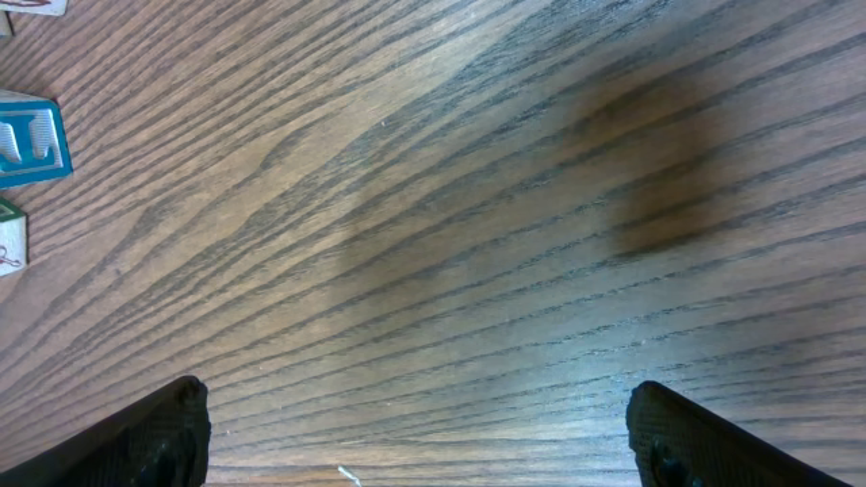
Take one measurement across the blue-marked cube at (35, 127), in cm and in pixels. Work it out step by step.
Real span ≈ 3.1 cm
Edges: (35, 98), (35, 181)
Span in pixels = 181 - 98 = 83 px
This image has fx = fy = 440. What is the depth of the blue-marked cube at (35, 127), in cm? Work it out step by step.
Distance from the camera = focal length · real span / span in pixels = 440 · 3.1 / 83 = 16.4 cm
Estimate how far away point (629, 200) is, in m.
0.113
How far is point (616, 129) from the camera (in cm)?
10.8
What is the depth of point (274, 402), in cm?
19.0
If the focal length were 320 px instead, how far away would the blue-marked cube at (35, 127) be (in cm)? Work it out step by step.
Distance from the camera = focal length · real span / span in pixels = 320 · 3.1 / 83 = 12.0 cm
